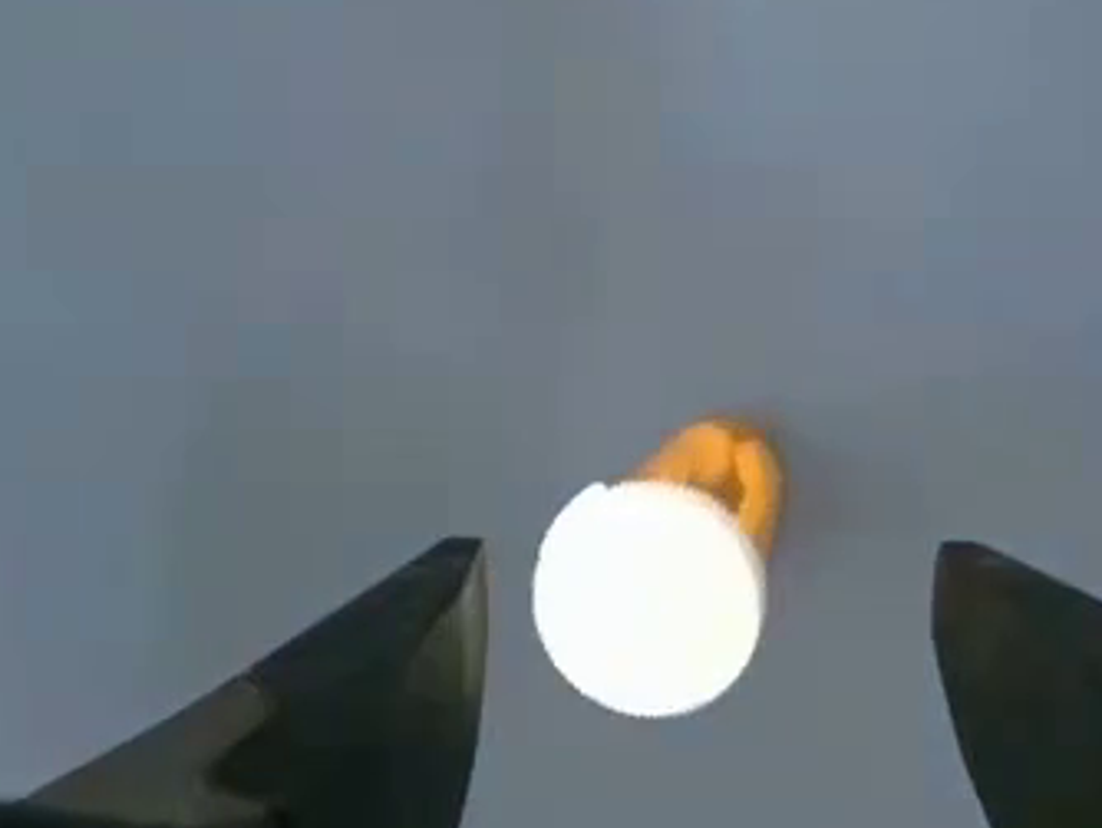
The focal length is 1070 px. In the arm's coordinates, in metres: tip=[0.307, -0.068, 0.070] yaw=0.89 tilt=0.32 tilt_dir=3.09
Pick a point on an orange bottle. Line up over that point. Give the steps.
Orange bottle: pixel (658, 582)
Where the gripper would land: (719, 576)
Offset right in the picture ≈ -0.007 m
Offset up in the picture ≈ -0.001 m
Picture right, in the arm's axes = (cos(yaw), sin(yaw)) = (cos(0.89), sin(0.89)) = (0.629, 0.777)
Picture up, in the arm's axes = (-sin(yaw), cos(yaw)) = (-0.777, 0.629)
Move = offset right * picture right + offset up * picture up = -0.007 * (0.629, 0.777) + (-0.001) * (-0.777, 0.629) = (-0.004, -0.006) m
New position = tip + move = (0.307, -0.068) + (-0.004, -0.006) = (0.303, -0.074) m
Length of the move = sqrt((-0.004)^2 + (-0.006)^2) = 0.007 m
Already lined up (within 0.02 m)? 0.007 < 0.02, so yes
